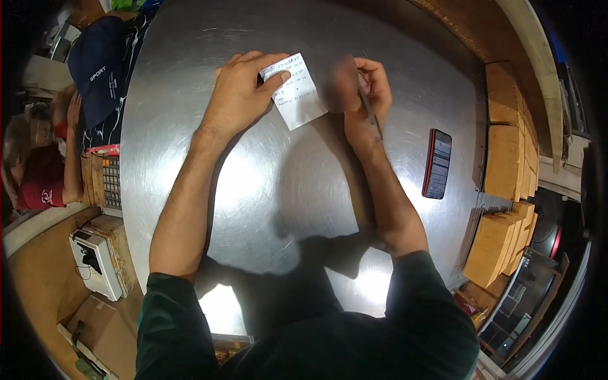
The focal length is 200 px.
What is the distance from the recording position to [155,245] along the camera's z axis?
0.215 metres

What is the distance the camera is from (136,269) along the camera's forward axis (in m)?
0.272

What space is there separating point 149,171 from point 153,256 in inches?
5.49

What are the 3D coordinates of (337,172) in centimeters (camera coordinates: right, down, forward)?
(6.7, -3.3, 33.0)

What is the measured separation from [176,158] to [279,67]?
0.214 m

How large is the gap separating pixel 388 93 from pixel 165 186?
1.240 ft

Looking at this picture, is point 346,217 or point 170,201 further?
point 346,217

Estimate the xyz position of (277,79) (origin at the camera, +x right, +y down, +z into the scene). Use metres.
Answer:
(-0.031, -0.161, 0.249)

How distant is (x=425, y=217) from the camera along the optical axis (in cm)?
40.0

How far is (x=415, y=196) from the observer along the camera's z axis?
38.6 centimetres

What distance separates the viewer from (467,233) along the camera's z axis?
458 mm

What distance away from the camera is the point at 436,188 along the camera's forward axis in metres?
0.375

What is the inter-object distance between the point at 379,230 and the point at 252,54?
0.372 m

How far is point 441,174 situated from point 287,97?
0.379m

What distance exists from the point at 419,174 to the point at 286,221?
0.304 metres

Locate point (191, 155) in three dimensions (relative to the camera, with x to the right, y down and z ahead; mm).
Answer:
(-134, -45, 217)

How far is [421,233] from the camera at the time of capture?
30.4cm

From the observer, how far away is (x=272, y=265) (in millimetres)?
337

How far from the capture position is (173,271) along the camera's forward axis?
0.713 ft
